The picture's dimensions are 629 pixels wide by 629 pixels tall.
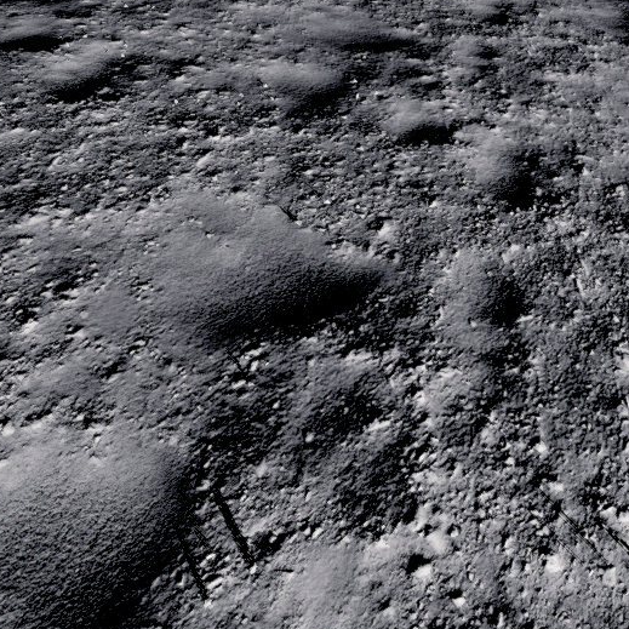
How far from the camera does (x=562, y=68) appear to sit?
484 cm

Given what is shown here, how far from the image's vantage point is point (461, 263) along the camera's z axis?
2.84 meters

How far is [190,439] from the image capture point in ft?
6.78

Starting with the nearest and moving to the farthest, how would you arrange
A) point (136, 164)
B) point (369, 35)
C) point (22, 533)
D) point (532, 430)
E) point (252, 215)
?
1. point (22, 533)
2. point (532, 430)
3. point (252, 215)
4. point (136, 164)
5. point (369, 35)

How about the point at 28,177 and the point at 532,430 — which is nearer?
the point at 532,430

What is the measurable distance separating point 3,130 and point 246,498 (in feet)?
11.4

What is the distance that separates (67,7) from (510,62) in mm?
5427

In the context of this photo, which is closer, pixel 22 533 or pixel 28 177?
pixel 22 533

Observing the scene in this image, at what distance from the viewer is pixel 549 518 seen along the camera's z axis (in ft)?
6.52

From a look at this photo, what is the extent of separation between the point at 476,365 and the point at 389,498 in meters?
0.97

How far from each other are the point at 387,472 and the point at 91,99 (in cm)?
394

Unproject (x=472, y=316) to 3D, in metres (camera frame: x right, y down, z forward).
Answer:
(1.08, 0.01, 2.59)

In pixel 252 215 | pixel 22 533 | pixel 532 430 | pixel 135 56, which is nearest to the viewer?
pixel 22 533

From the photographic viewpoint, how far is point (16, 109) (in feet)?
11.0

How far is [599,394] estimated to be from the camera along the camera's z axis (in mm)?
2361

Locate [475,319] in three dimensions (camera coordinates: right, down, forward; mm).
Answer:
(1098, 27, 2580)

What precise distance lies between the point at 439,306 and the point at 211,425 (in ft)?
5.31

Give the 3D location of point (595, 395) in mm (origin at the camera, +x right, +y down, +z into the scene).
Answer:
(1752, 499, 2355)

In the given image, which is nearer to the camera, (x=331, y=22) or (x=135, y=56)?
(x=135, y=56)

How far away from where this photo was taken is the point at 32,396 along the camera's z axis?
212 cm

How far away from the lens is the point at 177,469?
6.54 ft

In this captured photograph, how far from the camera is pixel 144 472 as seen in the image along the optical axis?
1979 mm

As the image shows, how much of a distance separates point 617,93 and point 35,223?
641cm
